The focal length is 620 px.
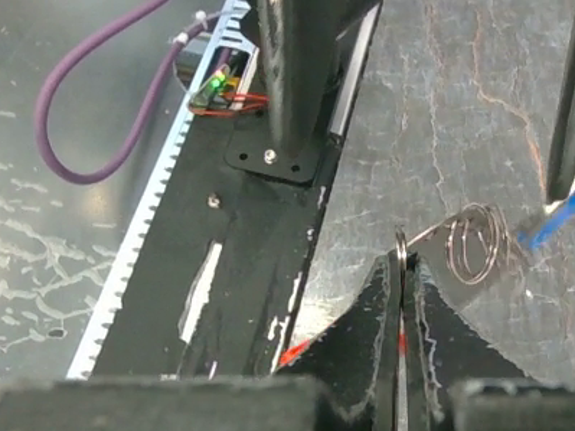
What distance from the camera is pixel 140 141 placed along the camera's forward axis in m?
0.501

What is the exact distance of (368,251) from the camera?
0.456 m

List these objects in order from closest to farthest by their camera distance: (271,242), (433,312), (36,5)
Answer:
(433,312) → (271,242) → (36,5)

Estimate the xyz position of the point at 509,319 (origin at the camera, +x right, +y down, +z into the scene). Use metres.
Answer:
(0.159, 0.075, 0.428)

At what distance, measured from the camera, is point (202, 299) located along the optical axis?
1.465 ft

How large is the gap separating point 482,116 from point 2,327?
14.91 inches

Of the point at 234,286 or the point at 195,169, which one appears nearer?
the point at 234,286

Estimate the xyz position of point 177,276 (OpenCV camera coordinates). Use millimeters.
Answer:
(-72, 42, 454)

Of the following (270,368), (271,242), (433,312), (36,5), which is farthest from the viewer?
(36,5)

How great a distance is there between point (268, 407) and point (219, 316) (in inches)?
16.34

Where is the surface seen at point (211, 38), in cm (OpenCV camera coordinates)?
(-6.0, -14.8, 53.8)

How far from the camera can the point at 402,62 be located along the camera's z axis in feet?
1.710

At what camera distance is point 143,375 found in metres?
0.430

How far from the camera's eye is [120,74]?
52.7cm

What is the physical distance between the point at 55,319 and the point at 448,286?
267 mm

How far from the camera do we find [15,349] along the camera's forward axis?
0.443 m

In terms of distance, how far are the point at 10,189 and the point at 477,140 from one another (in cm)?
34.9

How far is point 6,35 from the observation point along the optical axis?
545 mm

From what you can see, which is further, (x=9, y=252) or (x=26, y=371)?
(x=9, y=252)

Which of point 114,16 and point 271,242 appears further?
point 114,16

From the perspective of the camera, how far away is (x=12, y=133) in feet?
1.667

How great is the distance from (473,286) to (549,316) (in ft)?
0.196

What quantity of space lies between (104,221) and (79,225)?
0.64 inches
